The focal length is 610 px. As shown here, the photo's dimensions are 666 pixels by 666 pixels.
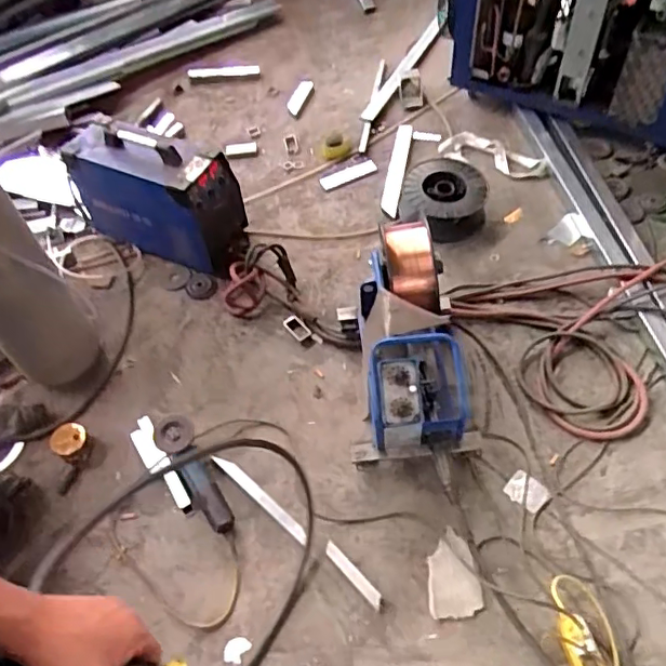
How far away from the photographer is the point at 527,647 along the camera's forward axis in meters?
1.190

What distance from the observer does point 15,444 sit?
4.812 ft

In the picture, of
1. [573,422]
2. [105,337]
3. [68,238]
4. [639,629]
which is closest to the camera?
[639,629]

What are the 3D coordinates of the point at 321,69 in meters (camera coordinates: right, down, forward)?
(-0.044, -1.022, 2.362)

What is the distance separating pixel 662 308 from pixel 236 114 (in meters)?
1.523

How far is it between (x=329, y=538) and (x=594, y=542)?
56.7 centimetres

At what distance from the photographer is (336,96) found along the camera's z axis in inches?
85.45

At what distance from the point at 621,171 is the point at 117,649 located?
1.921 meters

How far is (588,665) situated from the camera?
1.100 metres

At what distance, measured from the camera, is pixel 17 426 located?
1.488 meters

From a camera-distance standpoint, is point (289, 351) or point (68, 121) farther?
point (68, 121)

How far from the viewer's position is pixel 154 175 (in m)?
1.522

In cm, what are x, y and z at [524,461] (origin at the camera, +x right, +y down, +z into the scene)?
(44.0, 29.4, 139.5)

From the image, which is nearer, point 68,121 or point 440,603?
point 440,603

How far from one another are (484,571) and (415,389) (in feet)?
1.333

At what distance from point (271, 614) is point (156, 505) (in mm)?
350

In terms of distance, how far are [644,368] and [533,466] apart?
411 mm

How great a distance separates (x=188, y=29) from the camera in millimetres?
2572

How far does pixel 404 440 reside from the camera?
1284mm

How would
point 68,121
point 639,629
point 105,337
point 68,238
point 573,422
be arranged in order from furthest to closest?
point 68,121 > point 68,238 > point 105,337 > point 573,422 > point 639,629

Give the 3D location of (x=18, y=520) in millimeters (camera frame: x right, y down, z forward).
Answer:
(-646, 386, 1251)

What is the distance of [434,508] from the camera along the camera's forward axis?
135.5cm

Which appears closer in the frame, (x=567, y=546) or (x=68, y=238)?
(x=567, y=546)
